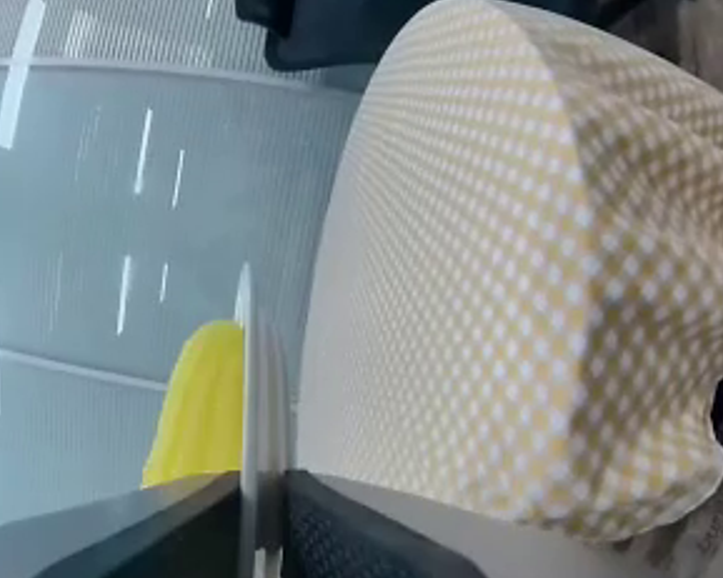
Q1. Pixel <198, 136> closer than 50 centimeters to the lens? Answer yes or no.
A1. No.

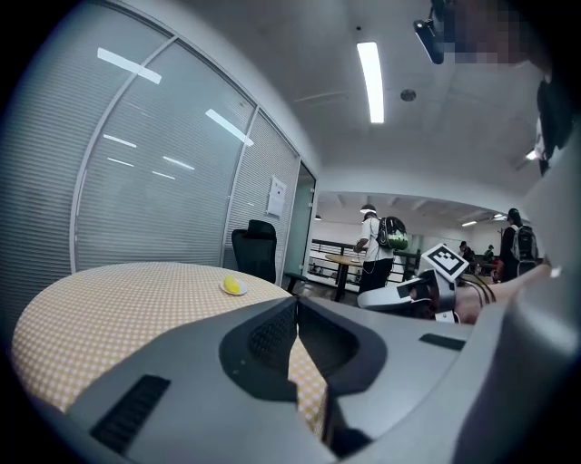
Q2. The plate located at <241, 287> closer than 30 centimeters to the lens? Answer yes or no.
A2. No.

